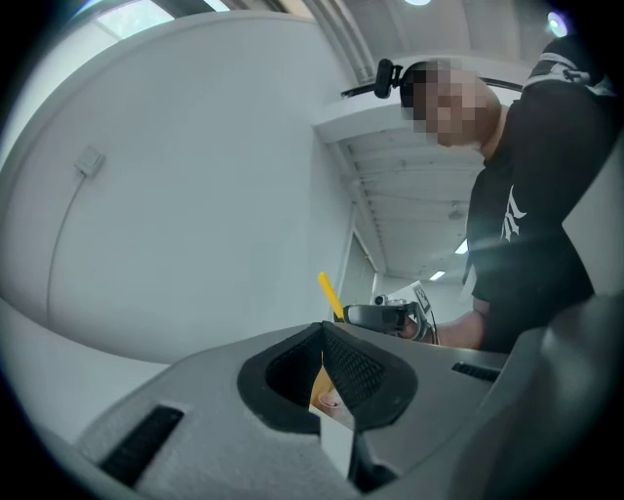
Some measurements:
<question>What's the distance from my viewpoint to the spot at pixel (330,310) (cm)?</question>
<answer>159.2 cm.</answer>
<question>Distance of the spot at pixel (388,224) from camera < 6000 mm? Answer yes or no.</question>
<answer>Yes.</answer>
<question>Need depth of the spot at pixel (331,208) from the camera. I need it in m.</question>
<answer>1.389 m.</answer>
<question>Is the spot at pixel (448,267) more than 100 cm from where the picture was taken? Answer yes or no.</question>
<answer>Yes.</answer>
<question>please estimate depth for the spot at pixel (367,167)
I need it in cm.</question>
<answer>156.4 cm.</answer>
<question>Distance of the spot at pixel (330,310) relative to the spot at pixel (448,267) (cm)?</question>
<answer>403.0 cm.</answer>
